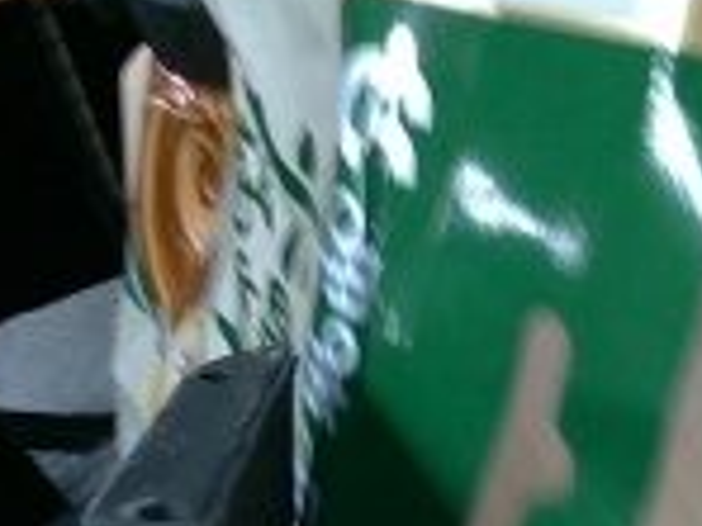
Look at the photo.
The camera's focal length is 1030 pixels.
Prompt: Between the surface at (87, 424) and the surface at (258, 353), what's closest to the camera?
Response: The surface at (258, 353).

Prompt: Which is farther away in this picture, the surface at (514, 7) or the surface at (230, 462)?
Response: The surface at (514, 7).

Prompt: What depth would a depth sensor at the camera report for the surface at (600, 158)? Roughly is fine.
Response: About 92 millimetres.

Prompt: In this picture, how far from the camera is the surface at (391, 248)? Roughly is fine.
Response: About 110 millimetres.

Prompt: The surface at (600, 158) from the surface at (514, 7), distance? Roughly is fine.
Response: About 18 millimetres.

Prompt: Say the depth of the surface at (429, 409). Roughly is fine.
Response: About 106 millimetres.

